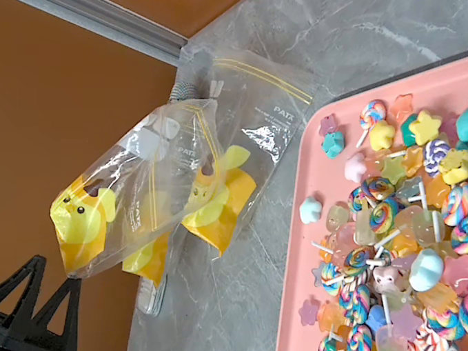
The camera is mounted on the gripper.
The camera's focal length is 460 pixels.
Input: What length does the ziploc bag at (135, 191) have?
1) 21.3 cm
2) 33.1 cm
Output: 1)
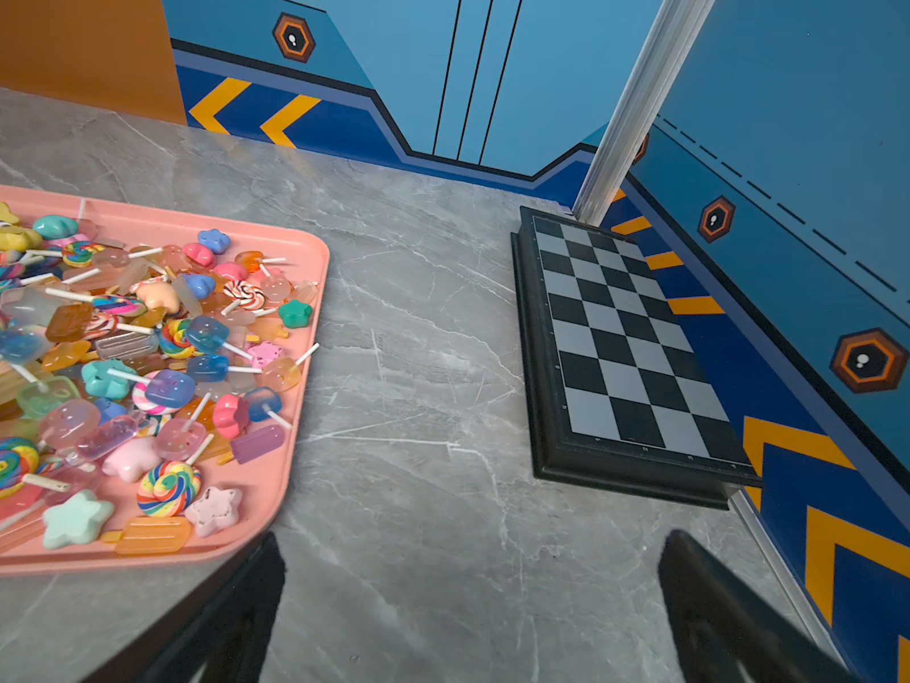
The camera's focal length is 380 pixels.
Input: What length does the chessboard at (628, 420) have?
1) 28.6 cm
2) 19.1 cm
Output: 1)
